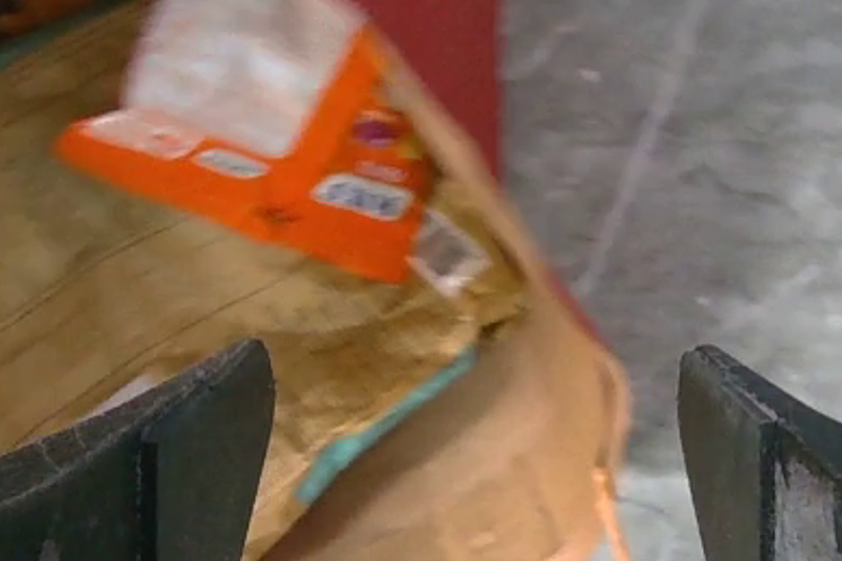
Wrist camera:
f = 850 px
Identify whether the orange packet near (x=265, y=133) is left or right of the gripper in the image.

Left

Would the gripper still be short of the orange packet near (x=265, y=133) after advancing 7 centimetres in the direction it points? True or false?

True

